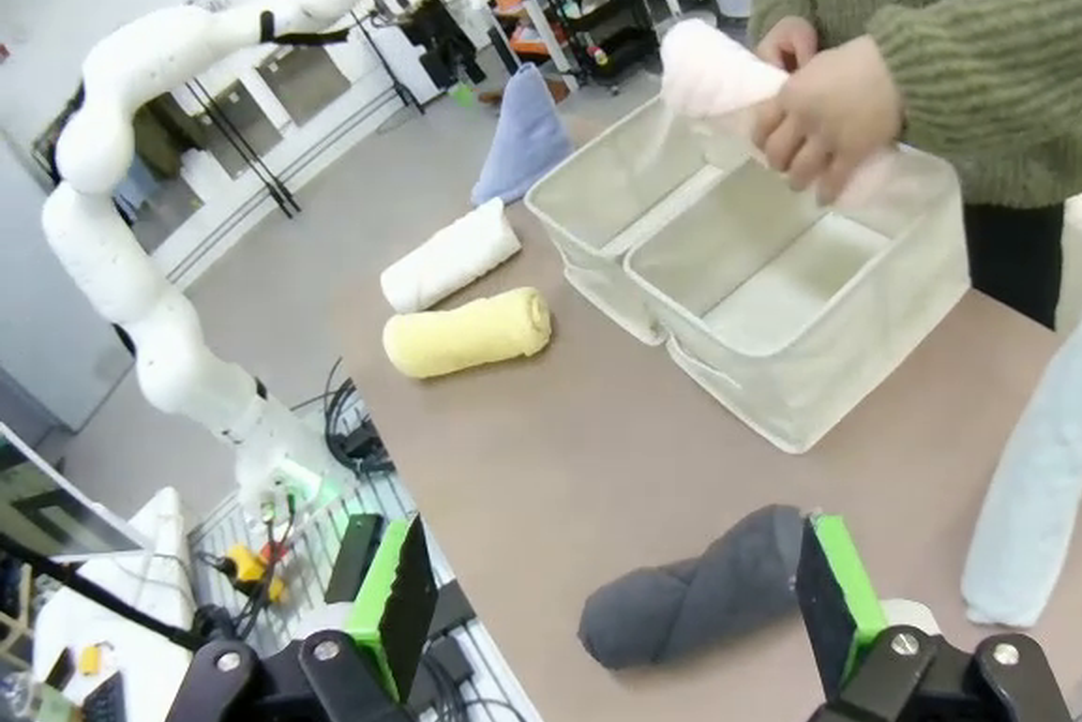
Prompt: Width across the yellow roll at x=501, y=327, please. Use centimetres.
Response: 7.2 centimetres

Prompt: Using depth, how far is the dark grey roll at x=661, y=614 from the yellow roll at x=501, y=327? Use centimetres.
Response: 42.2 centimetres

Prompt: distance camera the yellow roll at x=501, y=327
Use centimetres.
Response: 80.6 centimetres

